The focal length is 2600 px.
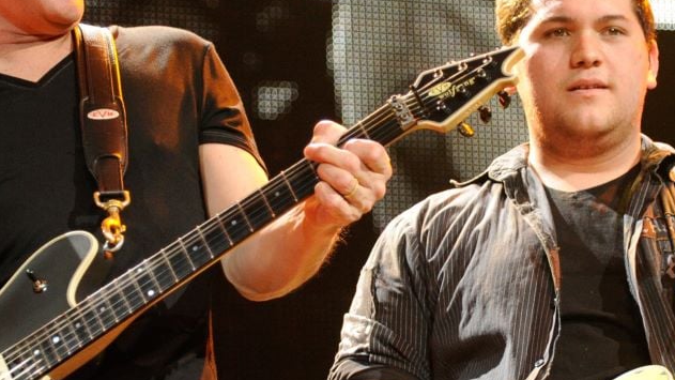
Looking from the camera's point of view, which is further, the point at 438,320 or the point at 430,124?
the point at 438,320

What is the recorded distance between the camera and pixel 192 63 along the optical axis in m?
5.46

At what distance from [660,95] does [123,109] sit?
136 inches

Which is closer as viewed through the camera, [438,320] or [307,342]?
[438,320]

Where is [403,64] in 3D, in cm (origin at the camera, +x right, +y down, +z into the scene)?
(20, -38, 792)

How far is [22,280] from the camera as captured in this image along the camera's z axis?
4.79 meters

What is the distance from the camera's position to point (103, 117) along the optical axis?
5070mm

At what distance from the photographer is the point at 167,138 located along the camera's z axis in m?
5.21

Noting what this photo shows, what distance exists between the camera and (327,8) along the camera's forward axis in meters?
7.90

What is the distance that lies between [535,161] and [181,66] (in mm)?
1413

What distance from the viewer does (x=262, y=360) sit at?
24.7ft

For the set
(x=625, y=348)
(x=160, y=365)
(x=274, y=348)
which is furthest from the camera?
(x=274, y=348)

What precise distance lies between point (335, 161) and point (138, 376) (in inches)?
23.5

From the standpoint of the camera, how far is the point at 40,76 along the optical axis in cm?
534

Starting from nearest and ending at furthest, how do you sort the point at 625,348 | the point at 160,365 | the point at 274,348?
the point at 160,365 < the point at 625,348 < the point at 274,348

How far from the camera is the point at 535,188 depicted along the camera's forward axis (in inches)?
250

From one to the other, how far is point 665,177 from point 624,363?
2.11 ft

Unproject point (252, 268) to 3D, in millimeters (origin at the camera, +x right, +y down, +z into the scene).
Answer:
(-162, 150, 5003)

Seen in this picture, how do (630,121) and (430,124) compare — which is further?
(630,121)

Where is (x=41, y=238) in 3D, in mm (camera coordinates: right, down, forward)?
(-563, 91, 4955)

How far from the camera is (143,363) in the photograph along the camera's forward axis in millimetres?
4809

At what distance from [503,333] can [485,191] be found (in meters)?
0.69

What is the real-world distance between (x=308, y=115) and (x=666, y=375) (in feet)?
8.52
